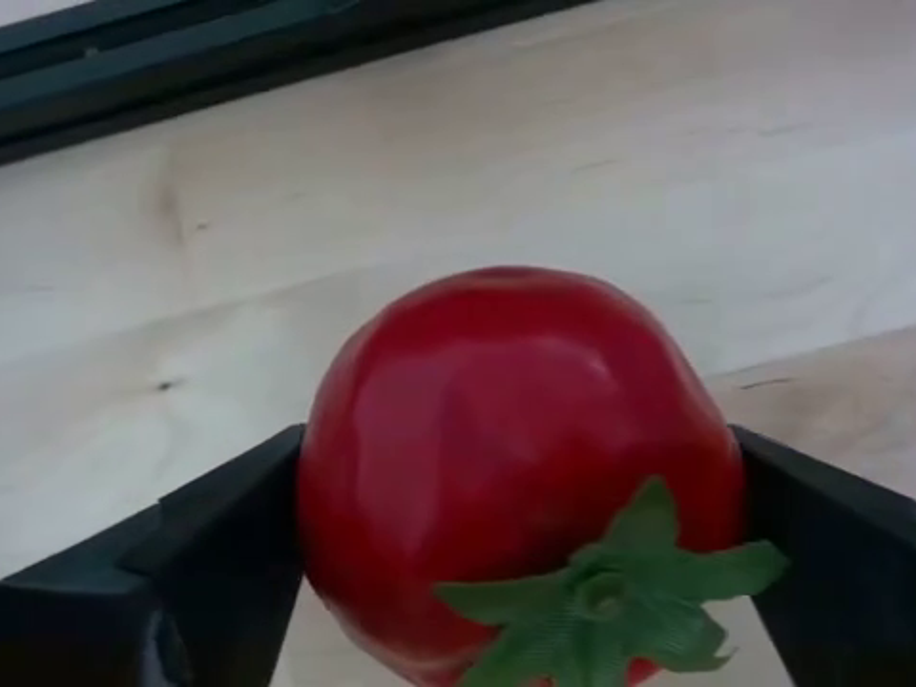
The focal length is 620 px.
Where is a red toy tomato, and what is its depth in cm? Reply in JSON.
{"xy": [514, 401], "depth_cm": 7.3}
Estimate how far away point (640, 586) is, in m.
0.072
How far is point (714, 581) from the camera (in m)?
0.074
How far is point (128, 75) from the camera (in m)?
0.141
